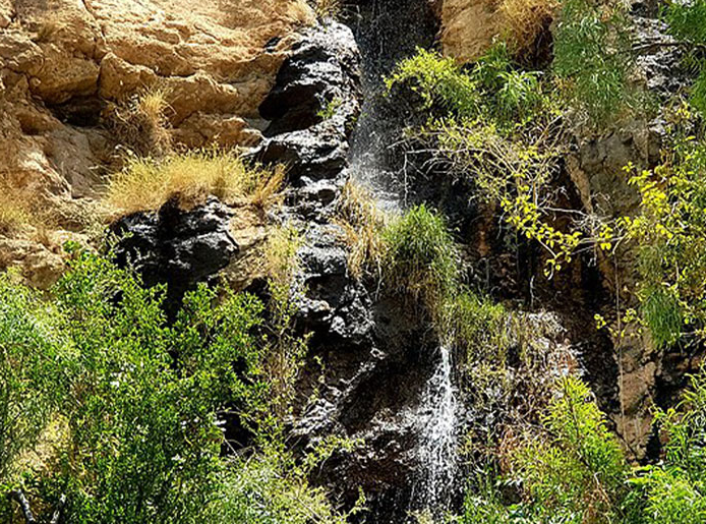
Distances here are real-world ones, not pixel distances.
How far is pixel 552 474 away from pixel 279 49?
5.93 metres

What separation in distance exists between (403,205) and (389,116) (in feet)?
4.45

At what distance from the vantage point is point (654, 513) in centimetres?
411

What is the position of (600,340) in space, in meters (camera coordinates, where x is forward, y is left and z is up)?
(7.48, -2.08, -0.66)

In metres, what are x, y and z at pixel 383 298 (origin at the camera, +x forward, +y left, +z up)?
(7.79, -0.26, -0.31)

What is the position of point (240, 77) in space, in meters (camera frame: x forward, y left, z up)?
(9.35, 1.16, 1.91)

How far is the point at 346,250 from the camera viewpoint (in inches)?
309

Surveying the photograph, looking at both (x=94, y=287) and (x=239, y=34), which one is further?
(x=239, y=34)

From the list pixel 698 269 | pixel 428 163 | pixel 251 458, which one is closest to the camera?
pixel 698 269

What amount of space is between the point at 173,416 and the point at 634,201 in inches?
169

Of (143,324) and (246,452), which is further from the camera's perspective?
(246,452)

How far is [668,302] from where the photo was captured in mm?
5128

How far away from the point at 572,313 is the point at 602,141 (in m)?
1.54

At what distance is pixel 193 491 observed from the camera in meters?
5.19

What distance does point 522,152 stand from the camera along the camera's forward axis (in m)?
7.64

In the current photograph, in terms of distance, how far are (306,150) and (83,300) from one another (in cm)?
362

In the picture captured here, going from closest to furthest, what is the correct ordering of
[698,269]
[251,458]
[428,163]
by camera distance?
1. [698,269]
2. [251,458]
3. [428,163]

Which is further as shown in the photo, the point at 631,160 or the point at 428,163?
the point at 428,163

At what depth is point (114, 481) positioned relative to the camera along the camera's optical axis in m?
5.05

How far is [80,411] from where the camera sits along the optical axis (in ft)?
17.1

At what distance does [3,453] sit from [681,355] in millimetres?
4727

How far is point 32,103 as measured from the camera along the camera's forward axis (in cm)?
826

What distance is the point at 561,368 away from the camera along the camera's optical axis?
730 cm
